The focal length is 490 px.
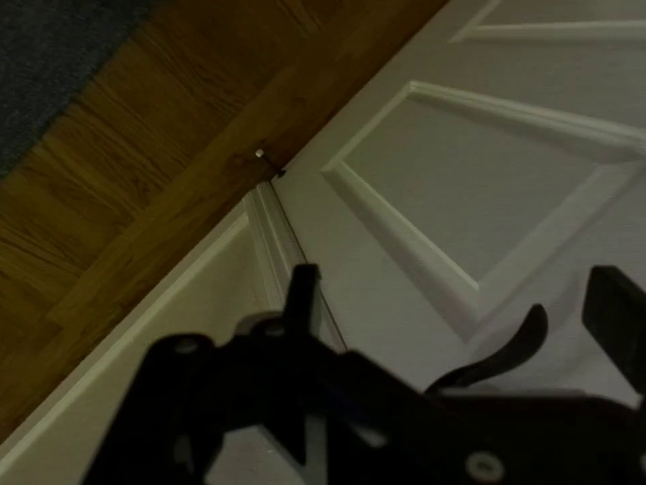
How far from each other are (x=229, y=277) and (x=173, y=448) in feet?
2.92

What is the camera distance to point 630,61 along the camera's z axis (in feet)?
1.71

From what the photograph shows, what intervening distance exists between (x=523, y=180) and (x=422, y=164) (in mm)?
207

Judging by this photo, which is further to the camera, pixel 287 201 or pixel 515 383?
pixel 287 201

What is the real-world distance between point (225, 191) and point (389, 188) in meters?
0.57

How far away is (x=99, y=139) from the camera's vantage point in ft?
3.59

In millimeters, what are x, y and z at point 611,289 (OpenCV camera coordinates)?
(84, 14, 138)

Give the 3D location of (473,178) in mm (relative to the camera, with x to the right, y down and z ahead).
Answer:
(186, -79, 596)

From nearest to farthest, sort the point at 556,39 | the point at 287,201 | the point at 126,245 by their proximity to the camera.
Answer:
the point at 556,39 → the point at 287,201 → the point at 126,245

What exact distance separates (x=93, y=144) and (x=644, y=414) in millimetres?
1175

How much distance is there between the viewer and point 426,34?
3.578ft

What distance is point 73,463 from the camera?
91.8 cm

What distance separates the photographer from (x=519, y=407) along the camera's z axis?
90 mm

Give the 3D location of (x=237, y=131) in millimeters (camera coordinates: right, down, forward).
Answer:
(-195, -254, 1152)

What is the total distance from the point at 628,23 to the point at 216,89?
31.85 inches

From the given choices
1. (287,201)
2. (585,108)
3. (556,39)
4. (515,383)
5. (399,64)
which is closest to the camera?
(515,383)

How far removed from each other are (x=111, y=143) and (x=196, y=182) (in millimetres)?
191

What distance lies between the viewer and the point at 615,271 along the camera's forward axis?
14.4 cm

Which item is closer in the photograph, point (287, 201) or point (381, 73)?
point (287, 201)

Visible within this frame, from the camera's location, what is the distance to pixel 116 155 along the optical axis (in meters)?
1.11

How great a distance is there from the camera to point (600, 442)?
0.263ft

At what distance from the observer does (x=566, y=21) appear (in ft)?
2.24

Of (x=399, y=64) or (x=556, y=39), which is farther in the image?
(x=399, y=64)
